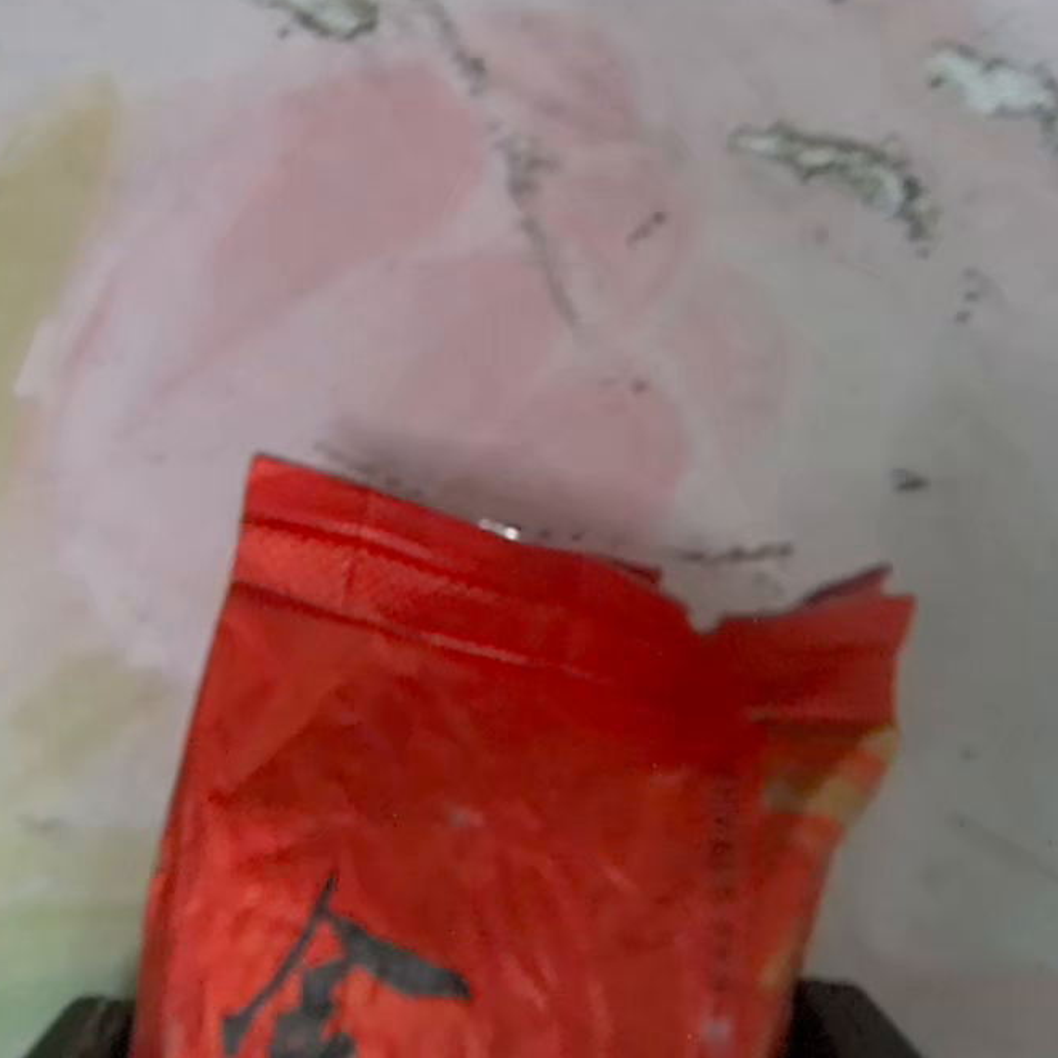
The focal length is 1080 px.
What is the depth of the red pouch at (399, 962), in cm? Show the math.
Real size ≈ 4.7 cm
Opposite edges: (147, 935), (787, 1005)
Apparent size = √((787 - 147)² + (1005 - 935)²) = 644 px
Depth = focal length · real size / apparent size = 1080 · 4.7 / 644 = 7.9 cm
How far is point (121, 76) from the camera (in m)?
0.109
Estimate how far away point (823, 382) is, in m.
0.106
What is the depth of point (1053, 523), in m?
0.104
